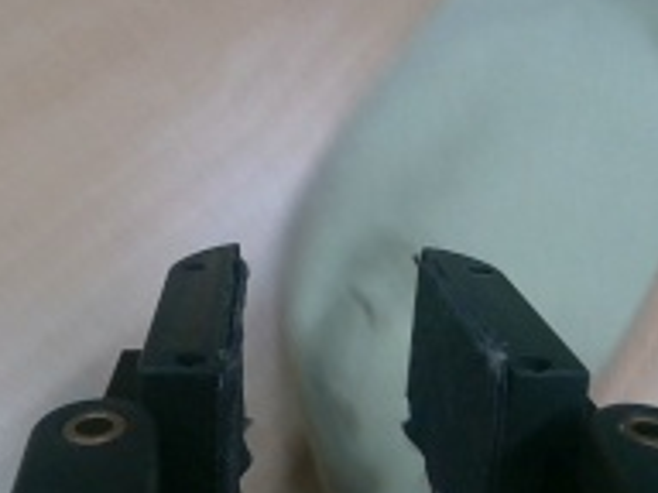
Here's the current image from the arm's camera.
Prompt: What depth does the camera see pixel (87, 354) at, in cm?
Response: ~13.8 cm.

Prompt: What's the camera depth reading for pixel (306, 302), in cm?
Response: ~14.4 cm.

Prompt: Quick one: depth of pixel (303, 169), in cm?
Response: ~16.7 cm.

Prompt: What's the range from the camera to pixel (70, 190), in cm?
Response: ~15.6 cm.

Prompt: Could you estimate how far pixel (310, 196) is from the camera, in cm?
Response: ~16.4 cm.

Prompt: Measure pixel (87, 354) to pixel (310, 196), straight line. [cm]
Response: ~5.8 cm.

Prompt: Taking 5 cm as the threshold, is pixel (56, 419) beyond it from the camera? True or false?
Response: True.

